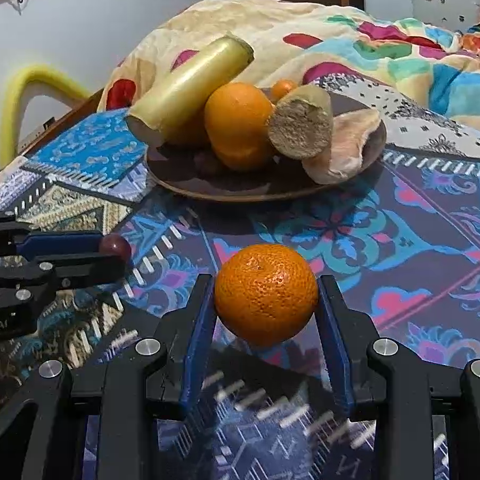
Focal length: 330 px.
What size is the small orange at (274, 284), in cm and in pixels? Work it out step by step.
Physical size ≈ 3.6 cm
Opposite edges: (229, 329), (302, 257)
Size in the image = √((302 - 229)² + (329 - 257)²) = 103 px
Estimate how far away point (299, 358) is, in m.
0.136
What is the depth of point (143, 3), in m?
1.507
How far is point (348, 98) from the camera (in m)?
0.298
